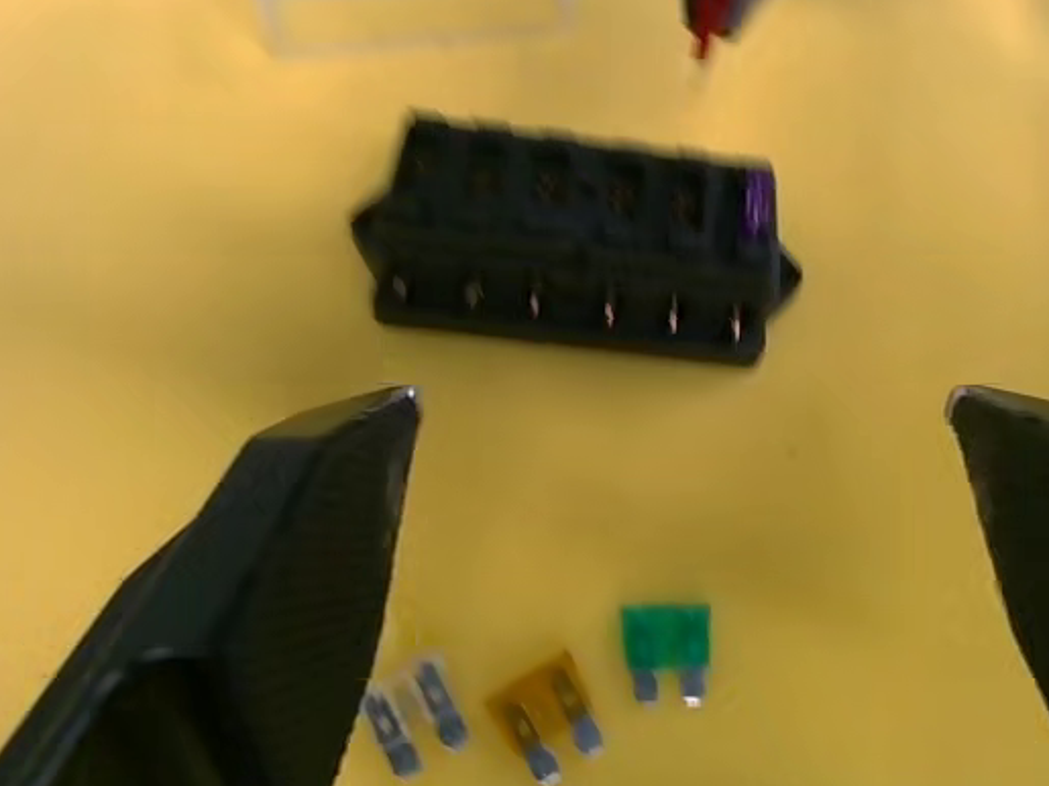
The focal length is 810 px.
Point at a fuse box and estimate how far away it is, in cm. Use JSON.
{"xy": [577, 239], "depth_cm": 17.2}
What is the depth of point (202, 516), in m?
0.065
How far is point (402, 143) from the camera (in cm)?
18.0
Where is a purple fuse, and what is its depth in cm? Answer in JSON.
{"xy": [756, 202], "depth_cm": 18.1}
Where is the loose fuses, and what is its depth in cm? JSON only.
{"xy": [553, 705], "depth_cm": 15.1}
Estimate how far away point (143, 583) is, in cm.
6.0
